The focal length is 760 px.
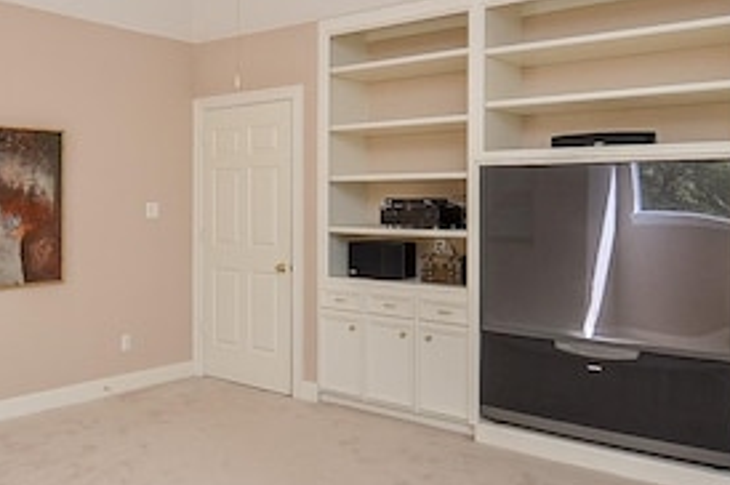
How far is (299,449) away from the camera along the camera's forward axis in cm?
422

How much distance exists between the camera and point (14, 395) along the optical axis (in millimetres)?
4568

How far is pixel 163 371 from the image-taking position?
18.3ft

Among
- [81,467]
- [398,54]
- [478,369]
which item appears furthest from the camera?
[398,54]

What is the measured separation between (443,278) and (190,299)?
2.07 m

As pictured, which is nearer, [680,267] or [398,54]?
[680,267]

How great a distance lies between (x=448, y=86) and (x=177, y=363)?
9.37 feet

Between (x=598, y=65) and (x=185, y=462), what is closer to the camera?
(x=185, y=462)

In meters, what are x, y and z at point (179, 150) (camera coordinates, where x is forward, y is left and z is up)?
(5.68, 1.46, 0.71)

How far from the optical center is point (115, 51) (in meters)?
5.14

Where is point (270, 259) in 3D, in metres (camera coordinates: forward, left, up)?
(5.43, 0.71, -0.12)

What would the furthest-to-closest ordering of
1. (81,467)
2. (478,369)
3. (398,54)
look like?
(398,54) → (478,369) → (81,467)

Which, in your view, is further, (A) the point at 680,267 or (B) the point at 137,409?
(B) the point at 137,409

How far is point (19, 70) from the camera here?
4.51 meters

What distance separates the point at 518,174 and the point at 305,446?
1909mm

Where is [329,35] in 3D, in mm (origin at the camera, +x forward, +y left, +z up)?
(5012, 267, 1378)

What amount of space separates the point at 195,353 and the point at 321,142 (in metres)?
1.99

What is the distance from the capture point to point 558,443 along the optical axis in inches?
167

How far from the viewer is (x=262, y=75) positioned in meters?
5.38

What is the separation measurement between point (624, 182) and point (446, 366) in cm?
149

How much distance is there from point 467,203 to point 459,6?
1.15m

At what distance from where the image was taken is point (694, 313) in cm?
383

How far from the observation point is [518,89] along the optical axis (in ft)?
15.6
